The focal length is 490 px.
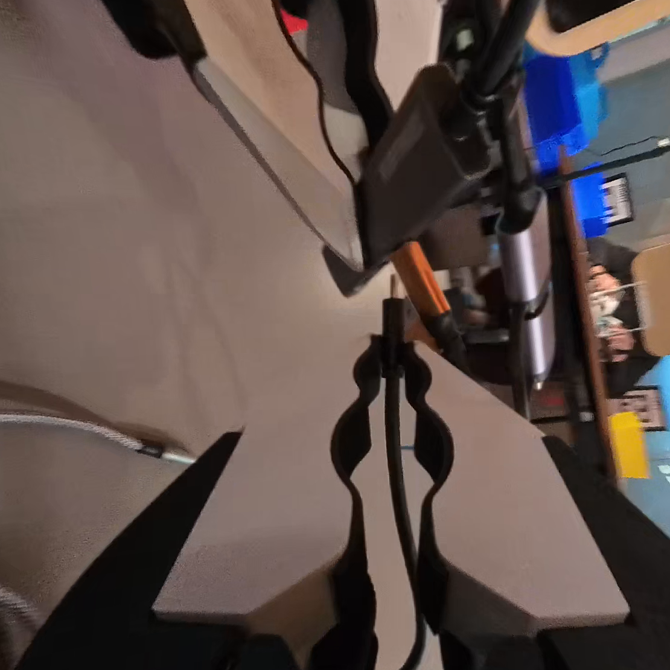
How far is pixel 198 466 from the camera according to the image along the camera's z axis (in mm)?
91

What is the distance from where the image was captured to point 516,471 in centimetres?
8.1

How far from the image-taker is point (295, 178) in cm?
13.2

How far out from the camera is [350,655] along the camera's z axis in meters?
0.250

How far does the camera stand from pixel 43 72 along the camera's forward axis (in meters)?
0.199

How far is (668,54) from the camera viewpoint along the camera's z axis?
3235 mm

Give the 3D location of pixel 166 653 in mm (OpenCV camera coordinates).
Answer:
(-20, 40, 59)

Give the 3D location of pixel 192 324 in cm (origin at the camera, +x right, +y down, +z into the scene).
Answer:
(-6.2, -0.2, 23.3)

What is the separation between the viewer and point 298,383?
0.297m

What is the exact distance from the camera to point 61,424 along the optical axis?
0.163 metres

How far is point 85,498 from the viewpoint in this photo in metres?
0.172

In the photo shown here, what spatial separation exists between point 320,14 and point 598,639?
6.31 inches

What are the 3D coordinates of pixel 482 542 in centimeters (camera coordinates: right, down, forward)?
(2.3, 3.2, 6.9)
